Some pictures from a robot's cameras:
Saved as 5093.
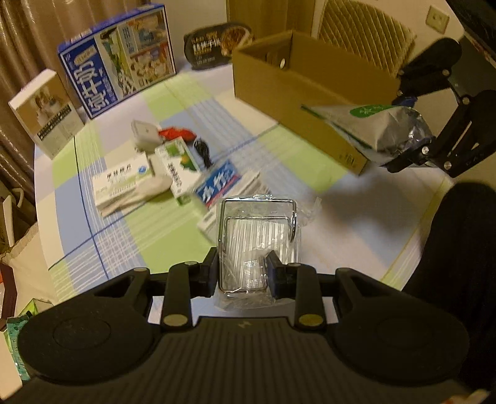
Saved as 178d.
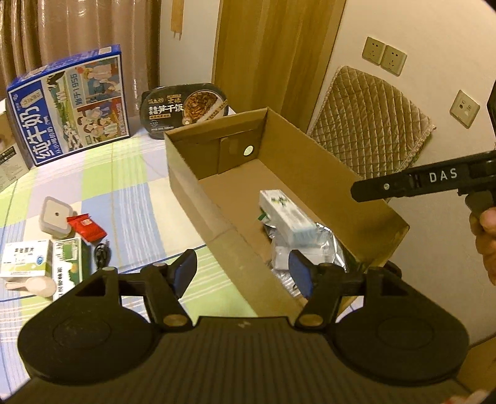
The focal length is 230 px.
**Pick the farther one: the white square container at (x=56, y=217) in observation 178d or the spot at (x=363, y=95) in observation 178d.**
the spot at (x=363, y=95) in observation 178d

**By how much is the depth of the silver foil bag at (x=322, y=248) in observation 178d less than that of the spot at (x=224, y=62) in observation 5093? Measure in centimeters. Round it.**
27 cm

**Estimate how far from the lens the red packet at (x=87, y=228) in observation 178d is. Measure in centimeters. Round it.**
approx. 30 cm

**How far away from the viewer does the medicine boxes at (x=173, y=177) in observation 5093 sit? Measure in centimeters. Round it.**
approx. 35 cm

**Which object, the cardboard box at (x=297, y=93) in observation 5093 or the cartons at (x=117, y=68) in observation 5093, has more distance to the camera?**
the cartons

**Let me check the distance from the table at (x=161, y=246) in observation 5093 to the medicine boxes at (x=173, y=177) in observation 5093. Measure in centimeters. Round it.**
approx. 11 cm

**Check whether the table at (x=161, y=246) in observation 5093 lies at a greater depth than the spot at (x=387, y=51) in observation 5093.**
no

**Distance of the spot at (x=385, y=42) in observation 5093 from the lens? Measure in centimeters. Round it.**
approx. 58 cm

